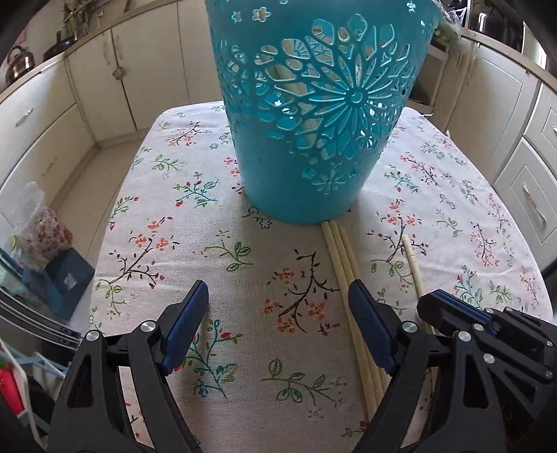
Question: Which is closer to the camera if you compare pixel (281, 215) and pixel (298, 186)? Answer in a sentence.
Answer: It's pixel (298, 186).

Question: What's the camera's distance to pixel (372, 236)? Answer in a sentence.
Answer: The camera is 0.153 m from pixel (372, 236).

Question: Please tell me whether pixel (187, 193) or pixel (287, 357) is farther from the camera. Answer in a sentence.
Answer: Pixel (187, 193) is the more distant one.

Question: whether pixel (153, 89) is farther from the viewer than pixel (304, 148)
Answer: yes

